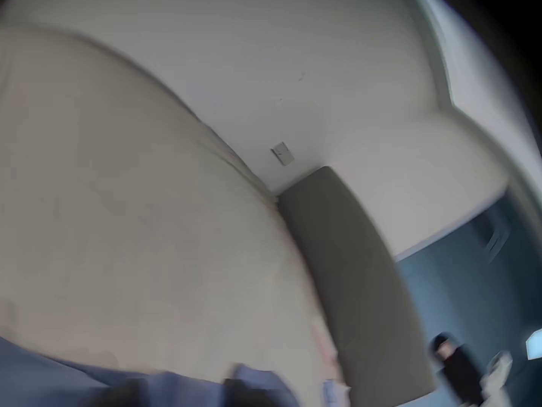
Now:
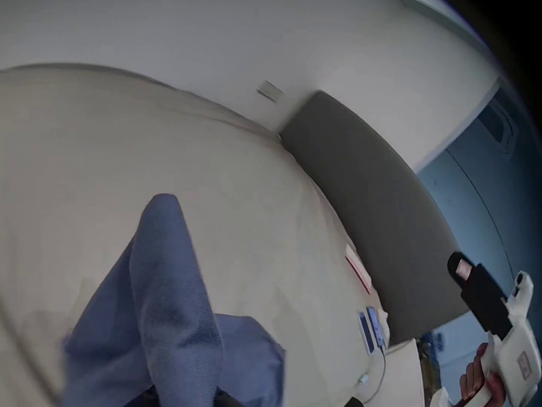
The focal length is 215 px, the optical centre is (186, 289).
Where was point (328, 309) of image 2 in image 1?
[291, 373]
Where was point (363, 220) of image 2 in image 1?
[337, 295]
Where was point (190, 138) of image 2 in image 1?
[198, 172]
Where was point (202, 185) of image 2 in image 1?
[197, 219]
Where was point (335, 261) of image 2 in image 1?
[304, 328]
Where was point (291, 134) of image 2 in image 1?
[288, 199]
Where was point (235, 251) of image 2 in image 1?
[214, 293]
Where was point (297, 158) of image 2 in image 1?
[287, 224]
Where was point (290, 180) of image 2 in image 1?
[277, 242]
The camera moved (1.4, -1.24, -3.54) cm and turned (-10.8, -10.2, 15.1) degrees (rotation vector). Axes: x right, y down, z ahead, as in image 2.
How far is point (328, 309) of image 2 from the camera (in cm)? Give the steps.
Match in image 1: (291, 373)
Lens distortion: too large to triangulate
Depth ≈ 48.1 cm
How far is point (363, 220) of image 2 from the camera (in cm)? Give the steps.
Match in image 1: (337, 295)
Lens distortion: too large to triangulate
Depth ≈ 78.5 cm
